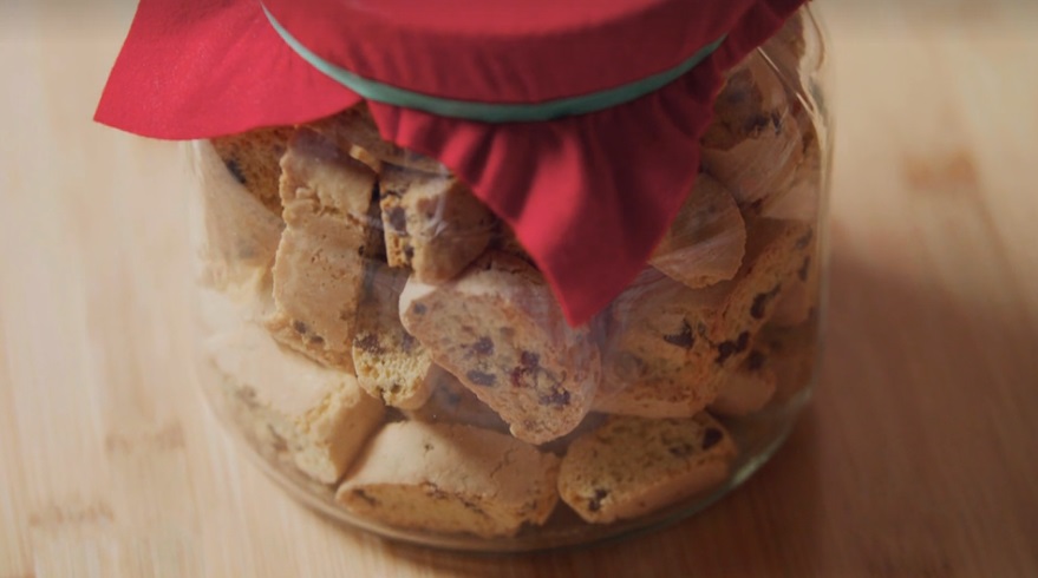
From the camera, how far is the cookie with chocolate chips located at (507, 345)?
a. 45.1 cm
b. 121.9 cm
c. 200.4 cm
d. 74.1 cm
a.
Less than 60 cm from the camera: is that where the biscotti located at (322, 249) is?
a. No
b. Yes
b.
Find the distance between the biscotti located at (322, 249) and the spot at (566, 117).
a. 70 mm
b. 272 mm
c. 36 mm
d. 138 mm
a.
